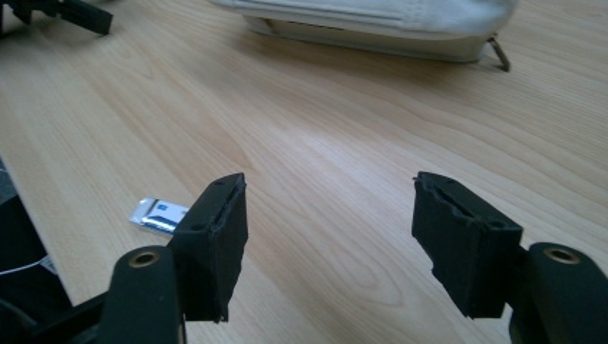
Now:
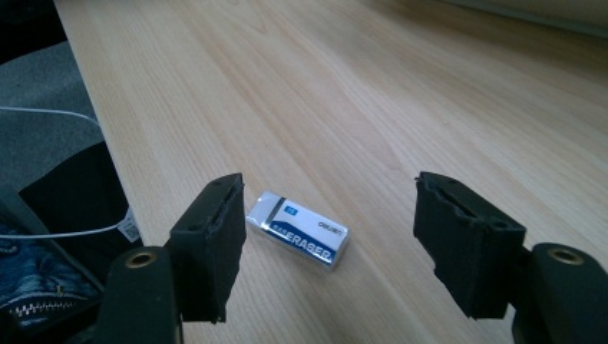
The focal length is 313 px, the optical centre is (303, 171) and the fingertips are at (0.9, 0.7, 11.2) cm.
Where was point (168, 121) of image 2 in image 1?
[71, 159]
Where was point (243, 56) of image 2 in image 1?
[133, 99]
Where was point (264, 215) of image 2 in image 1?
[143, 213]
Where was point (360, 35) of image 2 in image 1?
[227, 71]
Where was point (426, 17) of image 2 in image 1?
[277, 52]
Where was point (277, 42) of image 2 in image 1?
[162, 84]
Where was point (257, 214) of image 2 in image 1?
[138, 213]
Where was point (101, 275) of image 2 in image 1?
[29, 311]
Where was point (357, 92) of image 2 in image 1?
[222, 115]
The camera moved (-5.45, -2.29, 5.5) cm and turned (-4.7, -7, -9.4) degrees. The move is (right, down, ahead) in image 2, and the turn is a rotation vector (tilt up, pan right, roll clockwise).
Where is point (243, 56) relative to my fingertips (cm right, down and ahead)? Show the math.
In image 1: (133, 99)
Lens distortion: small
Without the rotation = (133, 99) rotated by (4.7, 7, 9.4) degrees = (191, 53)
Shift in x = 191 − 243 = -52 px
Pixels from centre = 191 − 303 = -112 px
Depth = (focal length × move right − pixels from centre × move ahead) / shift = (313 × (-5.45) − (-112) × 5.5) / (-52) = (-1705.85 − (-616)) / (-52) = -1089.85 / (-52) = 21.0 cm
Right of the camera = (x − centre x) × depth / focal length = (243 − 303) × 21.0 / 313 = -4.0 cm
Down from the camera = (y − centre y) × depth / focal length = (56 − 171) × 21.0 / 313 = -7.7 cm
From the fingertips = (right, down, depth) − fingertips = (-4.0, -7.7, 21.0) − (0.9, 0.7, 11.2) = (-4.9, -8.4, 9.8) cm
If I closed now, would that point be between the fingertips? no
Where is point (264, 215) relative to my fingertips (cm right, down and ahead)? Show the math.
In image 1: (143, 213)
Lens distortion: small
Without the rotation = (143, 213) rotated by (4.7, 7, 9.4) degrees = (187, 164)
Shift in x = 187 − 264 = -77 px
Pixels from centre = 187 − 303 = -116 px
Depth = (focal length × move right − pixels from centre × move ahead) / shift = (313 × (-5.45) − (-116) × 5.5) / (-77) = (-1705.85 − (-638)) / (-77) = -1067.85 / (-77) = 13.9 cm
Right of the camera = (x − centre x) × depth / focal length = (264 − 303) × 13.9 / 313 = -1.7 cm
Down from the camera = (y − centre y) × depth / focal length = (215 − 171) × 13.9 / 313 = 2.0 cm
From the fingertips = (right, down, depth) − fingertips = (-1.7, 2.0, 13.9) − (0.9, 0.7, 11.2) = (-2.6, 1.3, 2.7) cm
If I closed now, would that point be between the fingertips? no
